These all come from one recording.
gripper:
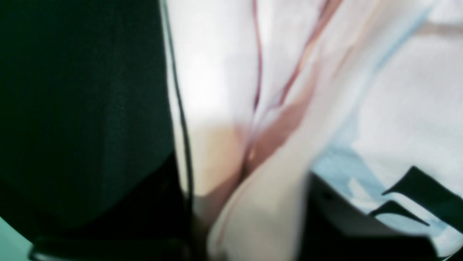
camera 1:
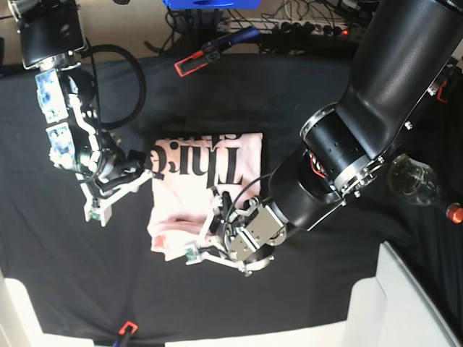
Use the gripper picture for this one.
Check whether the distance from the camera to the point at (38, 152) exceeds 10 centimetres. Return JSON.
{"value": true}
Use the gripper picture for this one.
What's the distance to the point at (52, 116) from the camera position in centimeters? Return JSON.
{"value_cm": 18.8}
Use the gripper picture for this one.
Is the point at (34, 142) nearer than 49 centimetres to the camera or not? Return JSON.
{"value": true}
